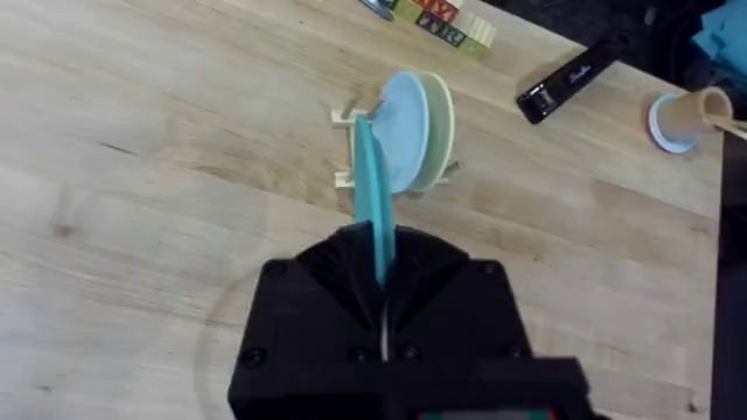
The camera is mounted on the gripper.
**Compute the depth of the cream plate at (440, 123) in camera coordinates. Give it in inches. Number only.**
15.0

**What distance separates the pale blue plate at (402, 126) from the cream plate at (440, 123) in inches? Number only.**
1.5

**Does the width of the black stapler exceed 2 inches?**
no

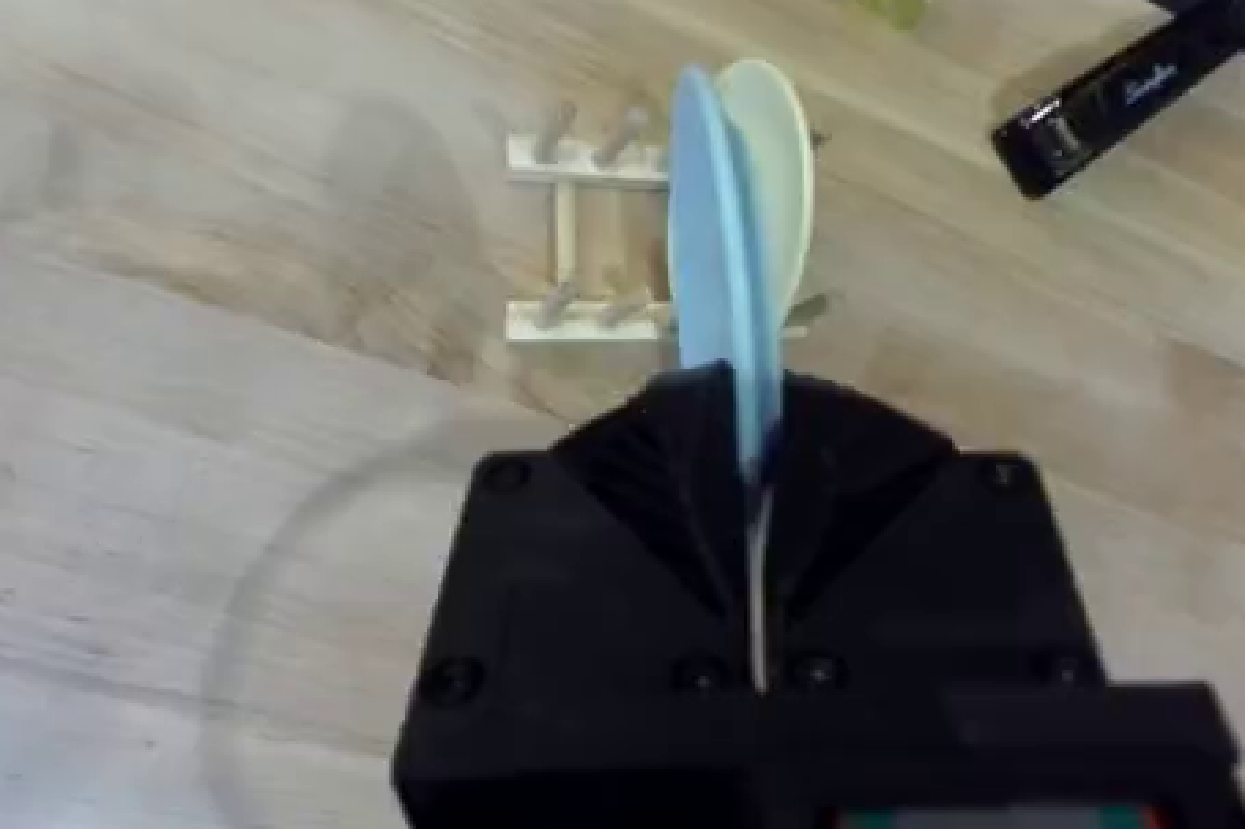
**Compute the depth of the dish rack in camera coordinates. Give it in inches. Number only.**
16.1

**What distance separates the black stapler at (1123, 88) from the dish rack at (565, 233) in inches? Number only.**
10.1

